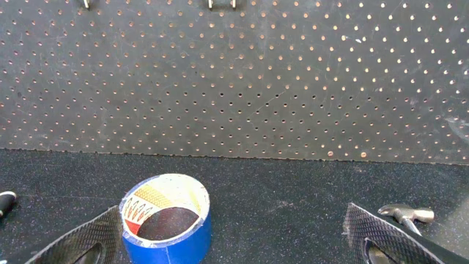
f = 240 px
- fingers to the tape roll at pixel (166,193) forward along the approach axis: 14.0 centimeters.
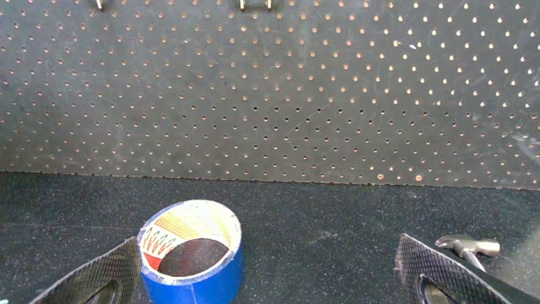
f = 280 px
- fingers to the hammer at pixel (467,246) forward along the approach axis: 12.6 centimeters.
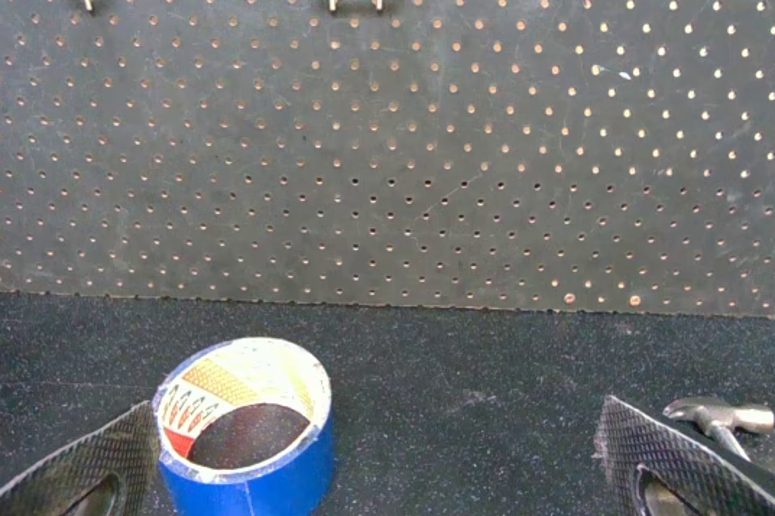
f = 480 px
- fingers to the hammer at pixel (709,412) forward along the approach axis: 12.8 centimeters.
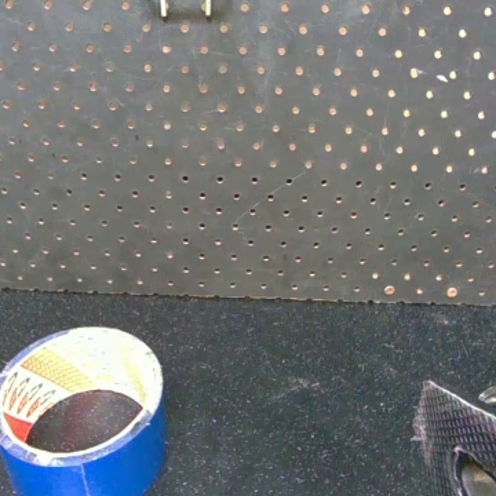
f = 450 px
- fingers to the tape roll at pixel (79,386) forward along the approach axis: 14.0 centimeters.
